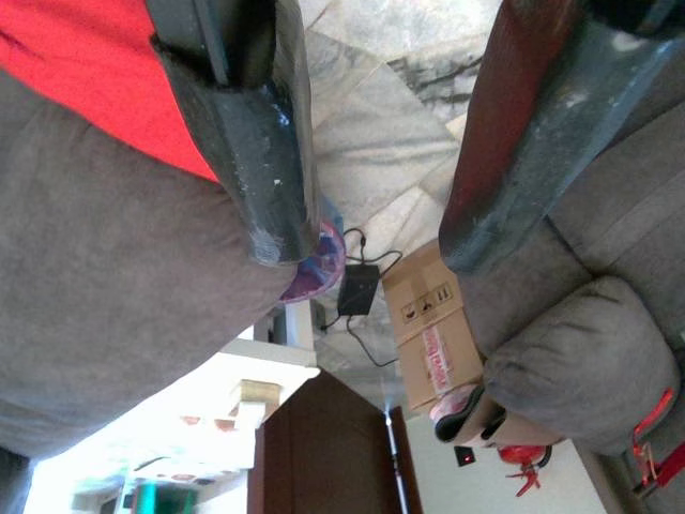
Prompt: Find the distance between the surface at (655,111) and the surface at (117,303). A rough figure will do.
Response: 88 cm

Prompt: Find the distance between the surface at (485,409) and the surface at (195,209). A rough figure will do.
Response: 75 cm

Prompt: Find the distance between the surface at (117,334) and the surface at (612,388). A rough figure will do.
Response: 75 cm

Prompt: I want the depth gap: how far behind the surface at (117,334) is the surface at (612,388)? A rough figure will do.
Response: 29 cm

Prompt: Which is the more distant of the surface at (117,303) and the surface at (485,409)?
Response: the surface at (485,409)

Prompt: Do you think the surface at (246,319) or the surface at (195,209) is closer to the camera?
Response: the surface at (195,209)

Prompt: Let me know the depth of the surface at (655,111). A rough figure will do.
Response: 73 cm

